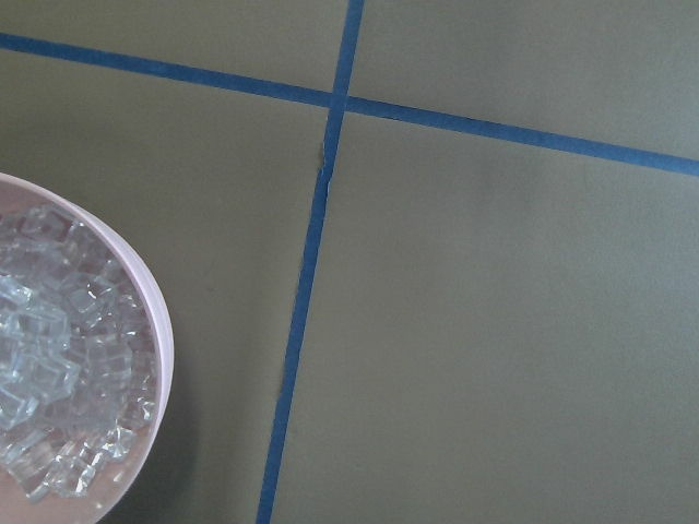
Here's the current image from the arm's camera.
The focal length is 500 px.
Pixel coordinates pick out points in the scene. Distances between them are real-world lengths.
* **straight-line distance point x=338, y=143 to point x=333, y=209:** 1.7 inches.
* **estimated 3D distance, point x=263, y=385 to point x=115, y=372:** 3.8 inches.
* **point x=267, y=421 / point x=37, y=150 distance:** 9.5 inches.
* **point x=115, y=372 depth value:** 11.5 inches.
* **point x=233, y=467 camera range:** 13.9 inches.
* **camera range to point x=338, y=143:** 13.4 inches.
